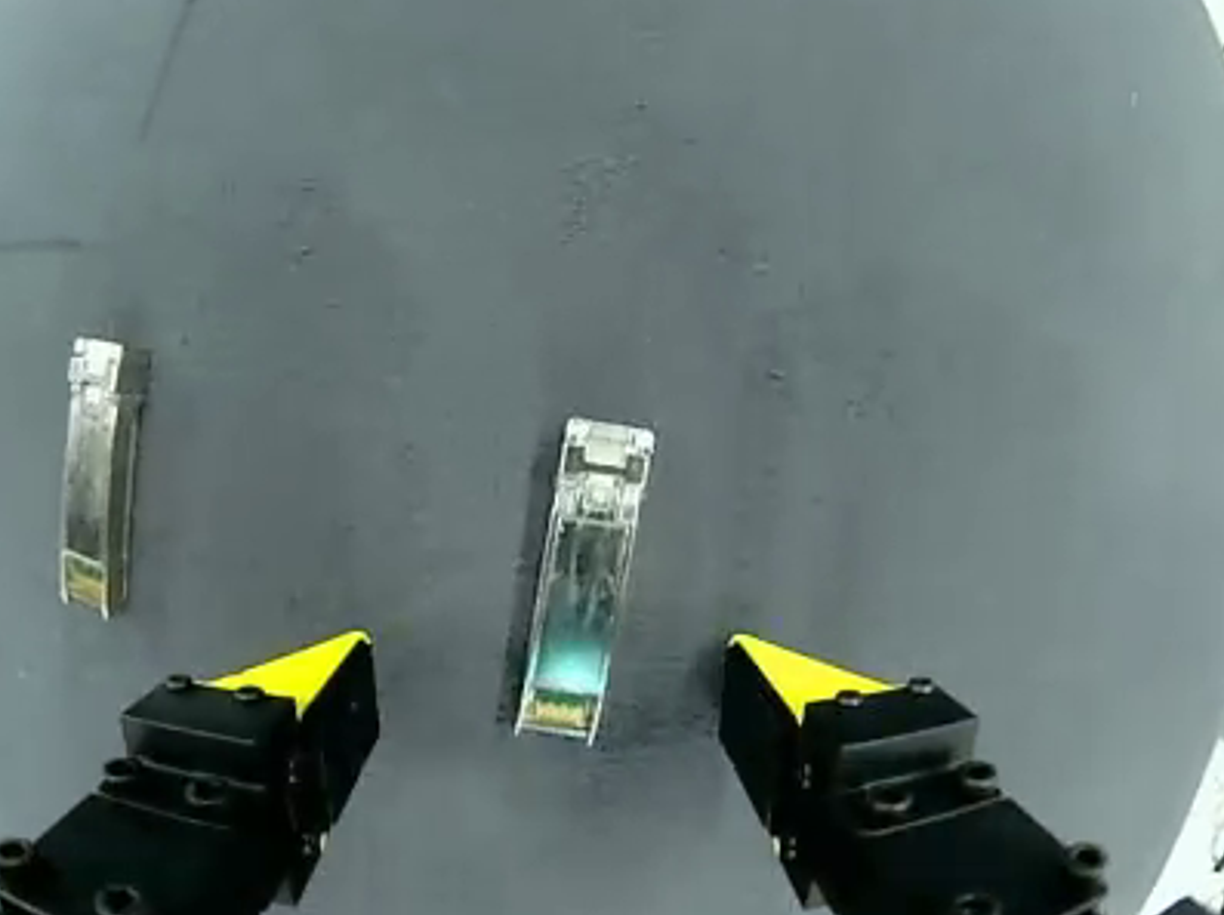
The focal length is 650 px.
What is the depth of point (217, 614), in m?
0.111
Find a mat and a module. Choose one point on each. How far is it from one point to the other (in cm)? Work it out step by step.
Mat: pixel (870, 207), depth ≈ 11.5 cm
Module: pixel (587, 577), depth ≈ 11.1 cm
Difference in the image plane ≈ 8.9 cm
Depth difference = 11.5 - 11.1 = 0.4 cm
Straight-line distance = √(difference in the image plane² + depth difference²) = √(8.9² + 0.4²) = 8.9 cm
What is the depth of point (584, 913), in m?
0.107
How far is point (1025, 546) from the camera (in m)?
0.110
